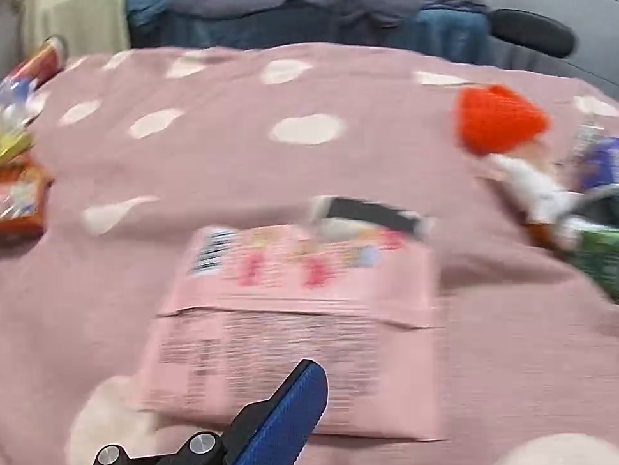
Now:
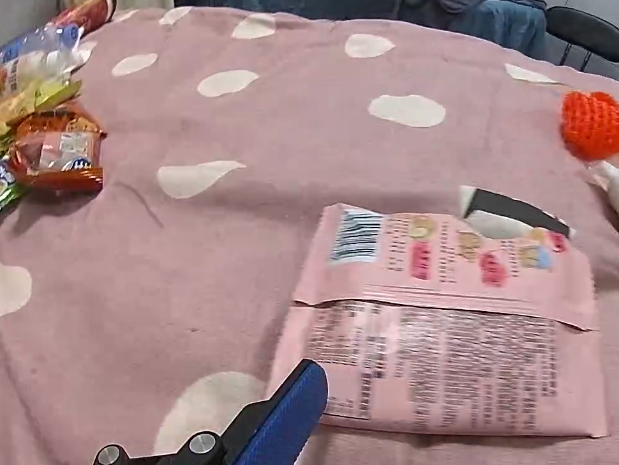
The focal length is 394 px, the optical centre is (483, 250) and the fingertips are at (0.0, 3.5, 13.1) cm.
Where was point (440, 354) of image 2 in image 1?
[257, 354]
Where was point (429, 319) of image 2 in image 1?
[252, 322]
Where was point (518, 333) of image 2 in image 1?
[332, 332]
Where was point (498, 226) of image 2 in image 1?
[342, 231]
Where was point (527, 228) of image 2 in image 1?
[368, 229]
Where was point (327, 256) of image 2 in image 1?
[185, 272]
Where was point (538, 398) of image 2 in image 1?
[351, 397]
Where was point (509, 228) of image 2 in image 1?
[351, 231]
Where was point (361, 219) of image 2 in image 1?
[222, 236]
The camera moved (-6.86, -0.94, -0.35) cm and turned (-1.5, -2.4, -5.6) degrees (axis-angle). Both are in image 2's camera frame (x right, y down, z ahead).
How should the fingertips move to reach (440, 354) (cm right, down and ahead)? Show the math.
Same point in image 1: (257, 354)
Lens distortion: too large to triangulate
Depth by eye ≈ 13.6 cm
Right of the camera = (x - centre x) × depth / focal length = (440 - 483) × 13.6 / 394 = -1.5 cm
Down from the camera = (y - centre y) × depth / focal length = (354 - 250) × 13.6 / 394 = 3.6 cm
Offset = (right, down, depth) - fingertips = (-1.5, 3.6, 13.6) - (0.0, 3.5, 13.1) = (-1.5, 0.1, 0.5) cm
Between the fingers? yes
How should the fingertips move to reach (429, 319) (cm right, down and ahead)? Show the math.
Same point in image 1: (252, 322)
Lens distortion: too large to triangulate
Depth by eye ≈ 14.3 cm
Right of the camera = (x - centre x) × depth / focal length = (429 - 483) × 14.3 / 394 = -2.0 cm
Down from the camera = (y - centre y) × depth / focal length = (319 - 250) × 14.3 / 394 = 2.5 cm
Offset = (right, down, depth) - fingertips = (-2.0, 2.5, 14.3) - (0.0, 3.5, 13.1) = (-2.0, -1.0, 1.2) cm
Between the fingers? maybe
